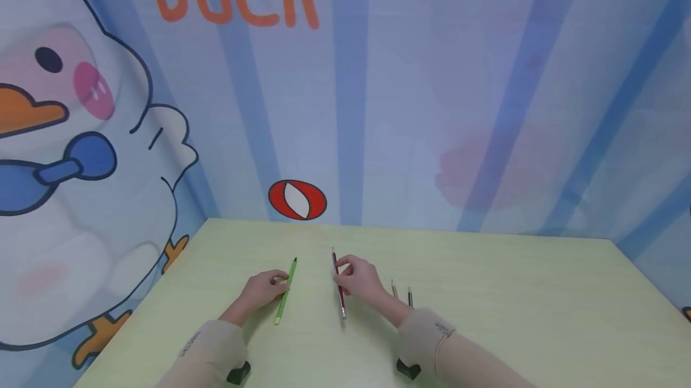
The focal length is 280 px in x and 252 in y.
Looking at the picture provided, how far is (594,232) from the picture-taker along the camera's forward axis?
666 millimetres

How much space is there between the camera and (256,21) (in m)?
0.430

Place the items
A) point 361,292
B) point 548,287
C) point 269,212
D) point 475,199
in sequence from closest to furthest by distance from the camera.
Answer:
point 361,292 < point 548,287 < point 475,199 < point 269,212

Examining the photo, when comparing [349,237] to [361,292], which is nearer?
[361,292]

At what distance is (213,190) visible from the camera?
26.86 inches

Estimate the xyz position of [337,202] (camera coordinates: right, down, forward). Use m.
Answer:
(-0.022, 0.023, 0.661)

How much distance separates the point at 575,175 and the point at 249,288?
2.224ft

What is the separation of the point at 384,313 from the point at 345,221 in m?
0.312

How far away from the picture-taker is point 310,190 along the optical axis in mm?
646

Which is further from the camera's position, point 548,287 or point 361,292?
point 548,287

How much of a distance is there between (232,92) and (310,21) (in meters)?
0.196

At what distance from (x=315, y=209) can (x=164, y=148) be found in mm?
346

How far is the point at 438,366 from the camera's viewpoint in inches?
13.67

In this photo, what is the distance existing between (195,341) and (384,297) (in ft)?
0.876

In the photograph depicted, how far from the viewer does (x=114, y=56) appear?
0.442 m

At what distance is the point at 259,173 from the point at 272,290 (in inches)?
11.18

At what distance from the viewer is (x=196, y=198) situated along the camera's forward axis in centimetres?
67.6

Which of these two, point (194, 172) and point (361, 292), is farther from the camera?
point (194, 172)

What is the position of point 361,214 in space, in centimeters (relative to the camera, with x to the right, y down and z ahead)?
(3.6, 5.5, 68.5)

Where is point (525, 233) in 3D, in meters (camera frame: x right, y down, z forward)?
(0.432, 0.105, 0.674)

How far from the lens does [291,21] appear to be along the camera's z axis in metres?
0.429

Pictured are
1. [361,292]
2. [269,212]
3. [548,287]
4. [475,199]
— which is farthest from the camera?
[269,212]

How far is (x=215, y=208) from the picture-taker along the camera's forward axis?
2.351 feet
